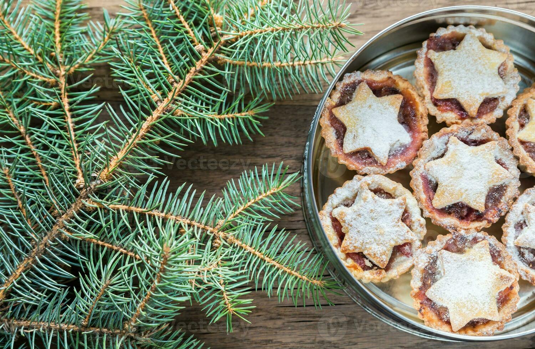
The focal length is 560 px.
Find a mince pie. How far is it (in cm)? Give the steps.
Position in the image: (374, 122)
Endpoints: (327, 99), (420, 146)
Span in pixels = √((420 − 327)² + (146 − 99)²) = 104 px
Real span ≈ 7.2 cm
Depth = focal length × real span / span in pixels = 560 × 7.2 / 104 = 38.8 cm
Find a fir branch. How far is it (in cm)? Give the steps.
Position in the image: (213, 232)
Endpoints: (88, 202), (324, 282)
Span in pixels = √((324 − 88)² + (282 − 202)²) = 249 px
Real span ≈ 14.6 cm
Depth = focal length × real span / span in pixels = 560 × 14.6 / 249 = 32.8 cm
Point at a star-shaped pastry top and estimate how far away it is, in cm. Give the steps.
Position in the image: (469, 285)
Endpoints: (453, 329), (485, 240)
Span in pixels = √((485 − 453)² + (329 − 240)²) = 95 px
Real span ≈ 6.3 cm
Depth = focal length × real span / span in pixels = 560 × 6.3 / 95 = 37.1 cm
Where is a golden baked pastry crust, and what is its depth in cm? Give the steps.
Position in the image: (394, 155)
Endpoints: (334, 87), (414, 156)
Span in pixels = √((414 − 334)² + (156 − 87)²) = 106 px
Real span ≈ 7.3 cm
Depth = focal length × real span / span in pixels = 560 × 7.3 / 106 = 38.6 cm
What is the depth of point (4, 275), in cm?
32.4
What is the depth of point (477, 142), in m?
0.39
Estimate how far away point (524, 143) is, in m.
0.39
